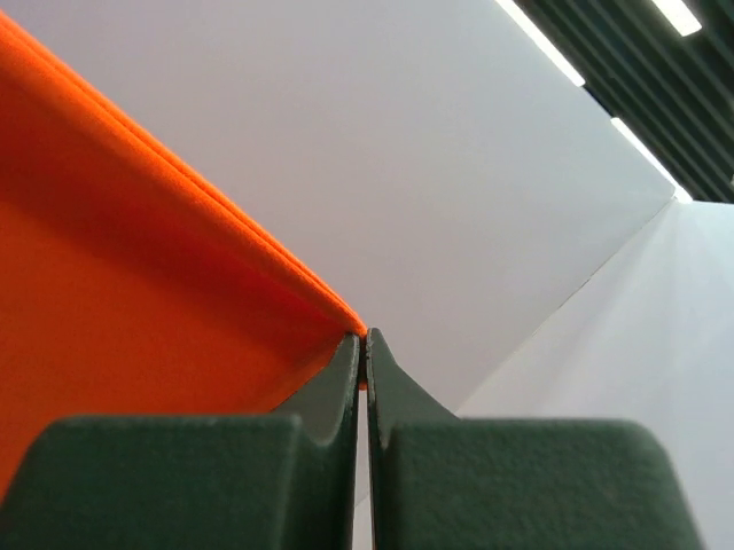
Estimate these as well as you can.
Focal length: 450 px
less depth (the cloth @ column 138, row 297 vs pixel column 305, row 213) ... cloth @ column 138, row 297
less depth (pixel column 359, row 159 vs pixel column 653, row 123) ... pixel column 359, row 159
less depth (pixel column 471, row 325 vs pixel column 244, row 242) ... pixel column 244, row 242
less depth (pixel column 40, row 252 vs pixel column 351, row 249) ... pixel column 40, row 252
